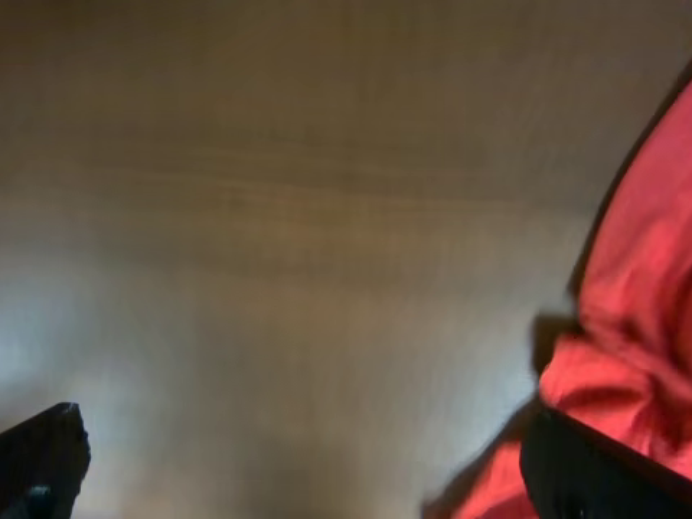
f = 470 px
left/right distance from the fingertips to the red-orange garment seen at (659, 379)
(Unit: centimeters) right 21.1cm
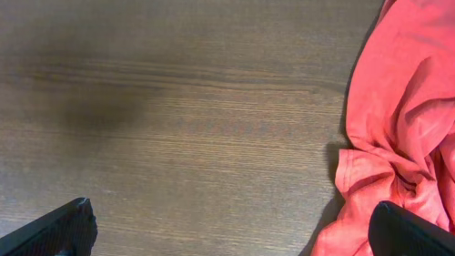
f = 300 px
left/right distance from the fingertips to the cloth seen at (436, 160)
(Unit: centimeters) right 22.2cm
